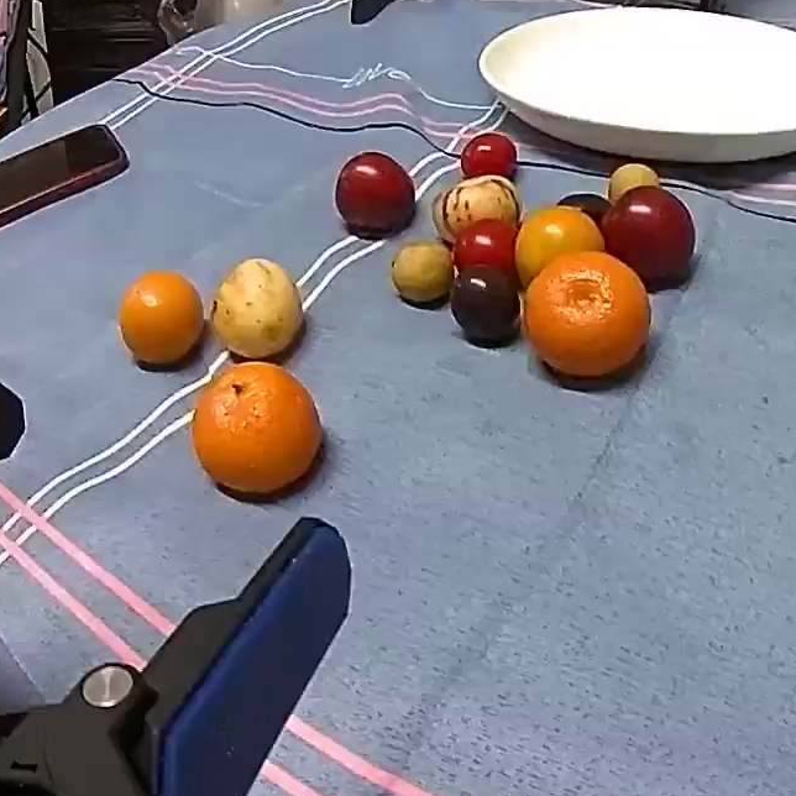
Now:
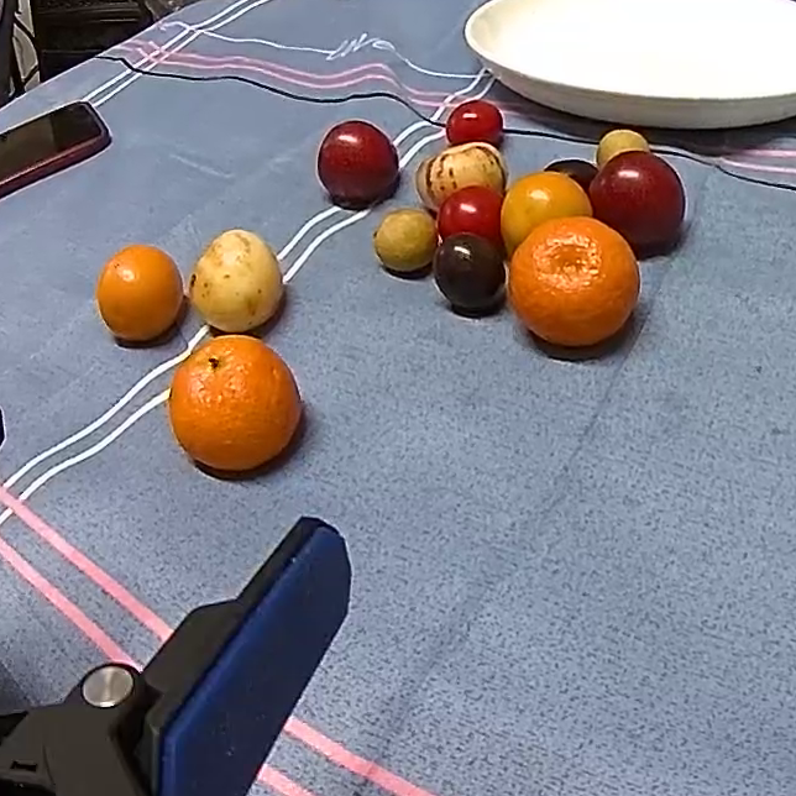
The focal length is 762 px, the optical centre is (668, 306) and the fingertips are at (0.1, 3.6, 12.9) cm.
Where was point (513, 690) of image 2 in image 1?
[529, 706]
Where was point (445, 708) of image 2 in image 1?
[463, 723]
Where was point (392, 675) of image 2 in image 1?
[412, 691]
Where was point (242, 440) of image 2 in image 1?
[265, 464]
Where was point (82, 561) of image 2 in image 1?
[108, 579]
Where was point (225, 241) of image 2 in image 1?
[246, 269]
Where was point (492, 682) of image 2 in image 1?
[509, 699]
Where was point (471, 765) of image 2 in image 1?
[488, 777]
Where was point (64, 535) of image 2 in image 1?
[90, 553]
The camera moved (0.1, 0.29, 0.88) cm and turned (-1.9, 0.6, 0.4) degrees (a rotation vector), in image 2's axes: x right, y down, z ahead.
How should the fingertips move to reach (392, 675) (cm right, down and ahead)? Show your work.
Same point in image 1: (412, 691)
Lens distortion: too large to triangulate
Estimated depth: about 15.5 cm
Right of the camera: about -6.5 cm
Down from the camera: about 8.7 cm
From the fingertips = (right, down, depth) - fingertips = (-6.5, 8.7, 15.5) - (0.1, 3.6, 12.9) = (-6.6, 5.1, 2.6) cm
Is that point where the fingertips would close? no
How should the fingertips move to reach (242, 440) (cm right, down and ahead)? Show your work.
Same point in image 1: (265, 464)
Lens distortion: too large to triangulate
Estimated depth: about 19.9 cm
Right of the camera: about -12.7 cm
Down from the camera: about 4.0 cm
From the fingertips = (right, down, depth) - fingertips = (-12.7, 4.0, 19.9) - (0.1, 3.6, 12.9) = (-12.8, 0.4, 7.0) cm
Is that point where the fingertips would close? no
